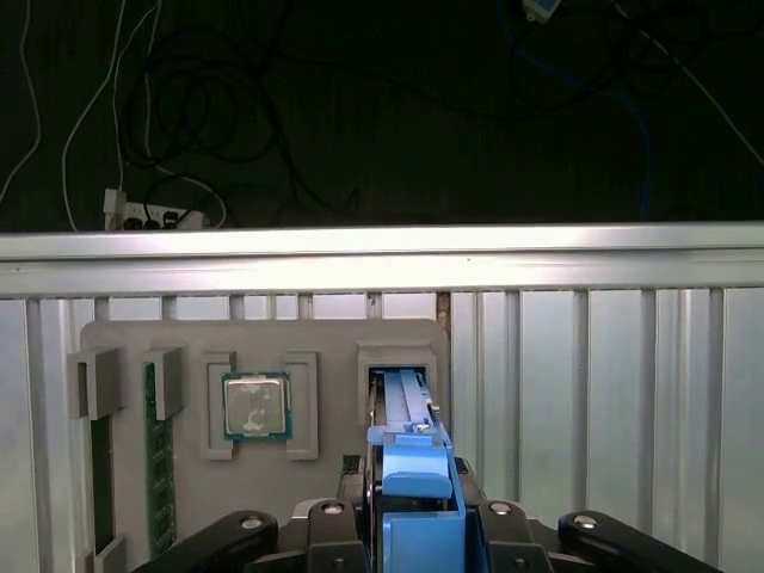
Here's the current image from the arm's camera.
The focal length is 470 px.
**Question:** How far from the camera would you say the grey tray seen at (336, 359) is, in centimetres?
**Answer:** Roughly 26.7 cm from the viewpoint.

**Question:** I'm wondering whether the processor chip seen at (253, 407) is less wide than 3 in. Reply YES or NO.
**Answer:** YES

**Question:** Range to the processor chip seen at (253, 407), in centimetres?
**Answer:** Roughly 25.7 cm.

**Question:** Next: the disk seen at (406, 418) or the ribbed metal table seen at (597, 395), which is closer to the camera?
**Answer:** The disk is in front.

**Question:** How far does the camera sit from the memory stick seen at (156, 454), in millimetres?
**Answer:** Looks like 254 mm.

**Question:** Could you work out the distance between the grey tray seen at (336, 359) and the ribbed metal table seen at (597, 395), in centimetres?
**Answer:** It comes to 15.6 cm.

